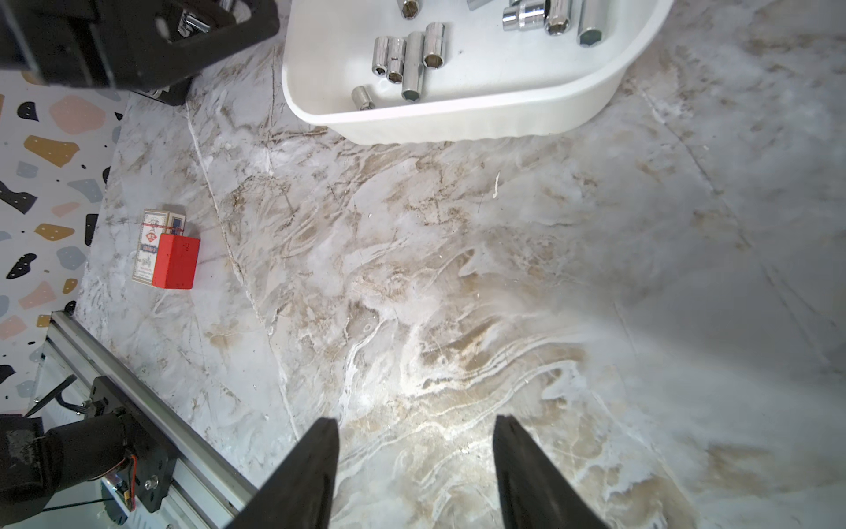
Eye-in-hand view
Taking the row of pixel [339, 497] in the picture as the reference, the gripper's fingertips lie above it.
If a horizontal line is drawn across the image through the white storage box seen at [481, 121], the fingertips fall below it.
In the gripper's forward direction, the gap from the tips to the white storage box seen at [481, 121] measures 14.0 centimetres.
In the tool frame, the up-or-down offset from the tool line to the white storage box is 7.9 centimetres up.
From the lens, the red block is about 34.6 centimetres away.
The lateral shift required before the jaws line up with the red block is 28.4 centimetres to the left.
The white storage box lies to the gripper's right.
